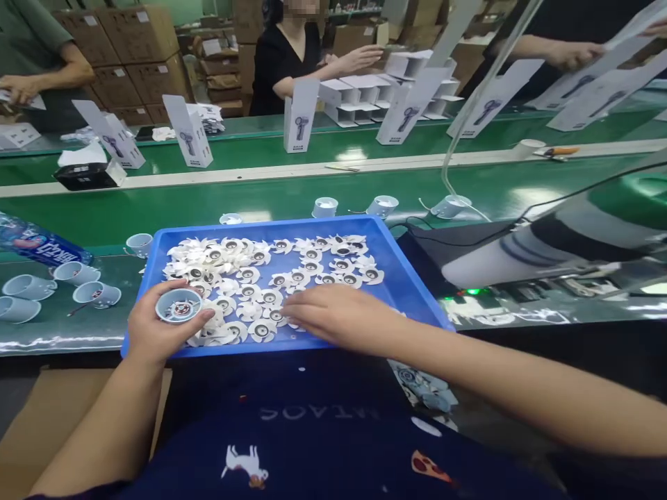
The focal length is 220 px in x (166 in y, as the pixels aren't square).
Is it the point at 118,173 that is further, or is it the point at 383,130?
the point at 383,130

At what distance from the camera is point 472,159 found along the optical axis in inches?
35.74

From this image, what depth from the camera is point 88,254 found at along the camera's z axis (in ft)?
1.103

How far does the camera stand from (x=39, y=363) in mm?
1009

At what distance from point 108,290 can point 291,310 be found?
1.194ft

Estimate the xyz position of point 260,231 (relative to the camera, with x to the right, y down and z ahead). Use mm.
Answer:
(-154, -54, 453)

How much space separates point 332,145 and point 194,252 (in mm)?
1181

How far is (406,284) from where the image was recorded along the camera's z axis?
0.416m

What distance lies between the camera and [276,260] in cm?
44.2

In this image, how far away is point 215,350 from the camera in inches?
10.86

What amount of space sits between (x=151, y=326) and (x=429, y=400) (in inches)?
44.73

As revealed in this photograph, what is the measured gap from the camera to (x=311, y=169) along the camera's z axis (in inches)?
28.57

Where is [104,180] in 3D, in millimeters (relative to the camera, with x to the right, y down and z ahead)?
(-680, -289, 486)

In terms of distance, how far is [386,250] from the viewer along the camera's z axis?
45.8 cm

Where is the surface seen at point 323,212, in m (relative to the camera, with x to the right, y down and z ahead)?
(-0.027, -0.120, 0.554)

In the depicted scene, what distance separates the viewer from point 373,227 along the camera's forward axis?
0.482 meters

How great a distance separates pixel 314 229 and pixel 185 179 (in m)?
0.478

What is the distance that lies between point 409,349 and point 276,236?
0.342m

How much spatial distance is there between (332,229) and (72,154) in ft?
2.686
